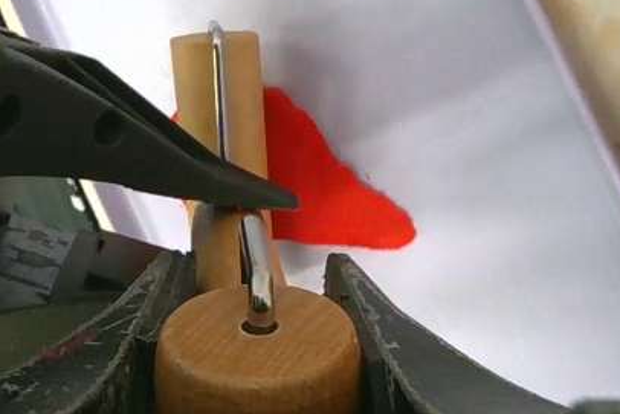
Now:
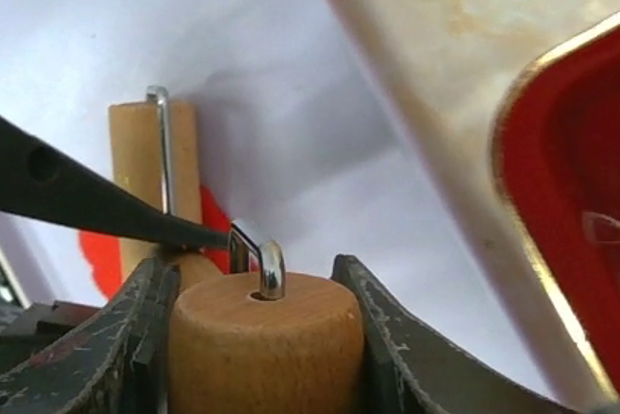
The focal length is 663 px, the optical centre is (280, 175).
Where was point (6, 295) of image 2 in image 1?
[78, 204]
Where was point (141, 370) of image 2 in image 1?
on the gripper
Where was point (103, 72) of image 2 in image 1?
out of view
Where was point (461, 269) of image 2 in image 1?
[586, 176]
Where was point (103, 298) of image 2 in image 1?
[181, 210]
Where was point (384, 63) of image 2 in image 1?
out of view
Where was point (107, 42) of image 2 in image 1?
out of view
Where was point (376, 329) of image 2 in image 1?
on the gripper
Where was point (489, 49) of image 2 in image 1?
out of view
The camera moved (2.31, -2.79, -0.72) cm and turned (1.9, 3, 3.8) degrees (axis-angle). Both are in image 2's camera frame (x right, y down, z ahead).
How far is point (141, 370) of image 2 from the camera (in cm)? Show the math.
Same point in image 1: it moves with the camera, so can't triangulate
Depth: about 9.0 cm
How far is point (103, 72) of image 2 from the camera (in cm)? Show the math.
Same point in image 1: out of view, so can't triangulate
Depth: about 26.8 cm
